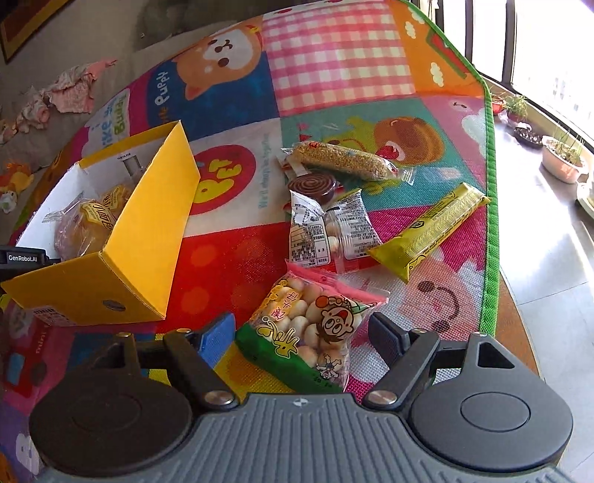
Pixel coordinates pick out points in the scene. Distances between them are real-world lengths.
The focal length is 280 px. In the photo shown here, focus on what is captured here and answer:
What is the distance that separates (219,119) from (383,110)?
8.78 inches

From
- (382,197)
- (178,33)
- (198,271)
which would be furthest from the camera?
(178,33)

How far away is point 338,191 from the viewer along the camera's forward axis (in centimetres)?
25.0

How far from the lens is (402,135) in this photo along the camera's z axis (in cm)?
29.0

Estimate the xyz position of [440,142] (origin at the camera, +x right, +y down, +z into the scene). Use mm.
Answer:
(160, -126, 273)

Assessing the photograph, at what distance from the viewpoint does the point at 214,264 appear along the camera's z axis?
0.711ft

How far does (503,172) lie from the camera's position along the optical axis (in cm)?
109.4

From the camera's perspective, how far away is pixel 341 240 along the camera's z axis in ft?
0.633

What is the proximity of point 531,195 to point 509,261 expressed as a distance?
50.6cm

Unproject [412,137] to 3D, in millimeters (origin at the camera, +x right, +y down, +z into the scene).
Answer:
(129, -133, 285)

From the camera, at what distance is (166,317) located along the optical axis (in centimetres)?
18.8

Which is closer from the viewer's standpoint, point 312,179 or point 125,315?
point 125,315

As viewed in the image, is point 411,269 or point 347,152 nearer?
point 411,269

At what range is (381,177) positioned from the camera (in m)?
0.239

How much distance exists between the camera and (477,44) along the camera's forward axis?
1780mm

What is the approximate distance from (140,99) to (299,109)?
25.9cm

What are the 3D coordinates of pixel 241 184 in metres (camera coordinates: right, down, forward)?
(-0.063, -0.072, 0.285)

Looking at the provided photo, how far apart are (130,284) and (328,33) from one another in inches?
15.52

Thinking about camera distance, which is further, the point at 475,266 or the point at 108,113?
the point at 108,113

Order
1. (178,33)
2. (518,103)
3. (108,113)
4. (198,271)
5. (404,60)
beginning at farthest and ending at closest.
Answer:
1. (518,103)
2. (178,33)
3. (108,113)
4. (404,60)
5. (198,271)

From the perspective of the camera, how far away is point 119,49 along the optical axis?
2.574 ft

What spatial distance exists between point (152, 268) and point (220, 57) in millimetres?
329

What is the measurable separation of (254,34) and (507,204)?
1.177 m
